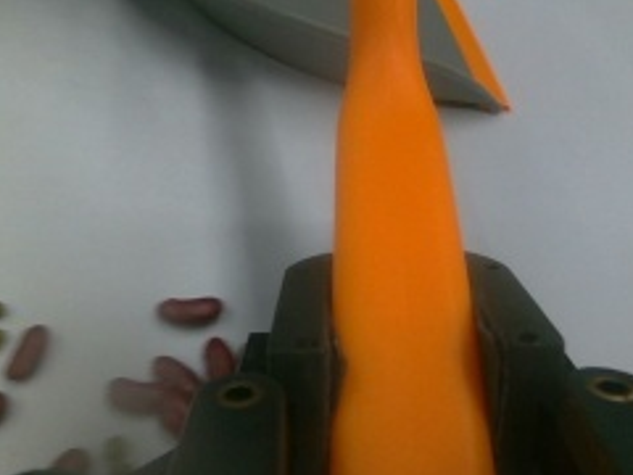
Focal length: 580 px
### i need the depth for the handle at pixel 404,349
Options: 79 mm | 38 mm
79 mm

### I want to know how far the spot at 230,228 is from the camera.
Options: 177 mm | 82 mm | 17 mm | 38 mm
177 mm

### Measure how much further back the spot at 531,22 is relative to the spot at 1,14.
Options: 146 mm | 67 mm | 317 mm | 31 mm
67 mm

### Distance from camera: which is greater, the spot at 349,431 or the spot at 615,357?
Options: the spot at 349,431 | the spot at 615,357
the spot at 615,357

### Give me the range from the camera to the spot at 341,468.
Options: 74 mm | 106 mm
74 mm

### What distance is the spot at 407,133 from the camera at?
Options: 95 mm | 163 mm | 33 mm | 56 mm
95 mm

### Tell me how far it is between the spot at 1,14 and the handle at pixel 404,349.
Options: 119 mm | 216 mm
216 mm

